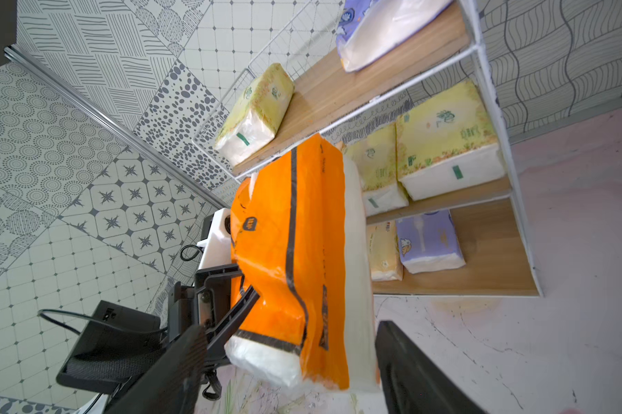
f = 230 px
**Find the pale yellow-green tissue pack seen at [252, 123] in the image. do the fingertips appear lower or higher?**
Lower

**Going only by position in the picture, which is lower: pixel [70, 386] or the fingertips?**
Pixel [70, 386]

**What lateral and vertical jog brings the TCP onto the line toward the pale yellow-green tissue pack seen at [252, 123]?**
Left: 4.7 cm; up: 4.3 cm

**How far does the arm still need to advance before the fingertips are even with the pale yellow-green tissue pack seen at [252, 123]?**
22.4 cm

